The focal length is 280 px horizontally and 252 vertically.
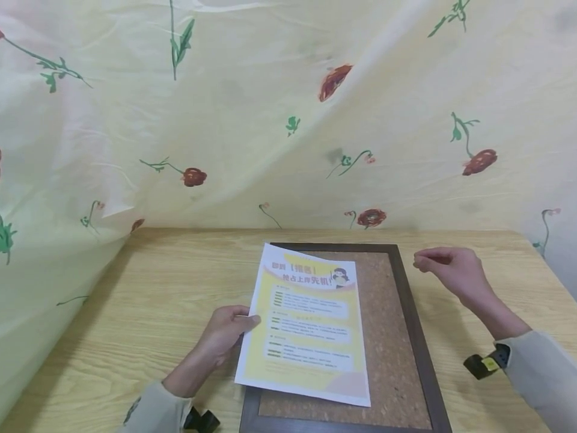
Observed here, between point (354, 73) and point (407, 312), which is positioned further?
point (407, 312)

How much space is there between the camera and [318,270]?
61.6 cm

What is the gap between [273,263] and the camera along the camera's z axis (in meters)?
0.597

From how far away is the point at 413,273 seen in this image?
608 millimetres

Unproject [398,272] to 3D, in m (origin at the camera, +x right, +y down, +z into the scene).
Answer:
(0.235, 0.133, 0.612)

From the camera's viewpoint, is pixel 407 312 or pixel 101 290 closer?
pixel 407 312

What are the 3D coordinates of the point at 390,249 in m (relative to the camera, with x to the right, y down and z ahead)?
(0.235, 0.083, 0.658)

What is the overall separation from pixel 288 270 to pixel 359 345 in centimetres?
20.0

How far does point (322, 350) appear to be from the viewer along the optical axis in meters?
0.481

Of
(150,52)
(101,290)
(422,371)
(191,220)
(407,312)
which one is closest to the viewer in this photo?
(150,52)

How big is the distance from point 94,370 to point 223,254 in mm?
342

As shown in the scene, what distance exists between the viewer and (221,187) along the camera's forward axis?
66.8cm

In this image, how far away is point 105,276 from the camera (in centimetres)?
67.8

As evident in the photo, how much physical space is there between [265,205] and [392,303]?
0.366 meters

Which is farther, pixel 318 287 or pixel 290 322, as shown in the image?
pixel 318 287

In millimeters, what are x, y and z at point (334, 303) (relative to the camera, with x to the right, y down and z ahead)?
(90, 190, 561)

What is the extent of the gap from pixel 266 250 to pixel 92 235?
340mm

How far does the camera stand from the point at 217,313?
47.0 centimetres

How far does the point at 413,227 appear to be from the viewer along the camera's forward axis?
715 millimetres

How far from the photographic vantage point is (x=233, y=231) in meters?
0.767

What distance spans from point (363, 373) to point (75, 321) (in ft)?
1.878

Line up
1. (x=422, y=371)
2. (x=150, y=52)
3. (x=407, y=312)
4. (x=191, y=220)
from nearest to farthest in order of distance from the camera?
(x=150, y=52) < (x=422, y=371) < (x=407, y=312) < (x=191, y=220)

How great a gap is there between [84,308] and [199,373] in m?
0.377
